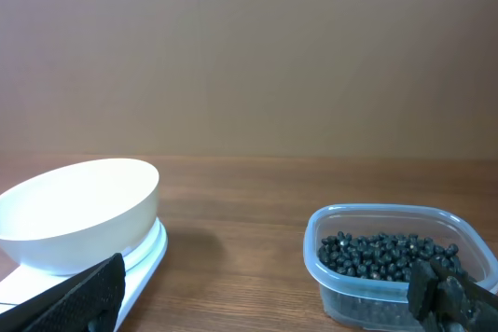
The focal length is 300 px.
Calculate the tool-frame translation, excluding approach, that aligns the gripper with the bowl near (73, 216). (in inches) left by 10.0, down by 5.8
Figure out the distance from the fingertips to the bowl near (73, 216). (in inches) 15.0
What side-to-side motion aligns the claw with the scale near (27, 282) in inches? left by 10.2
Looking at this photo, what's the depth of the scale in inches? 12.5
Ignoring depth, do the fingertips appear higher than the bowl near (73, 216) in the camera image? no
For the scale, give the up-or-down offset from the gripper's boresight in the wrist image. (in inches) down by 6.9
